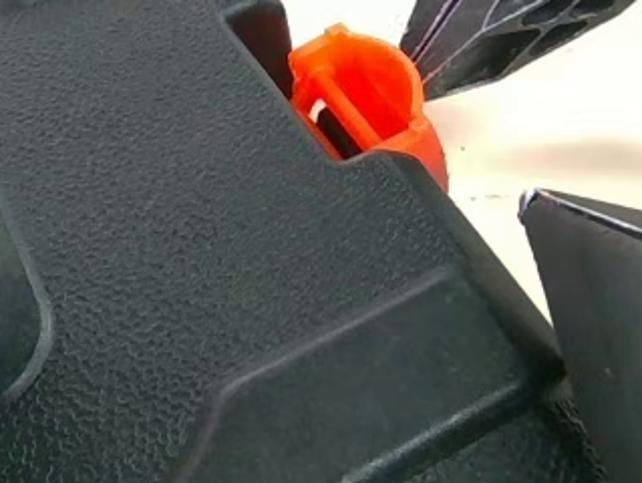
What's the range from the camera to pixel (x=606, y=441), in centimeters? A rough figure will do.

9

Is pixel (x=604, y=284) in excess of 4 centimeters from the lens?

yes

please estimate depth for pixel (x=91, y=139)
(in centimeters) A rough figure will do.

12

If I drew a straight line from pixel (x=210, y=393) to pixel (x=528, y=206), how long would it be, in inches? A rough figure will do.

2

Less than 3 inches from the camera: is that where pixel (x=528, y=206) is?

no

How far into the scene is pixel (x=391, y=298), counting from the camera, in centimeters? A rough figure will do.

11

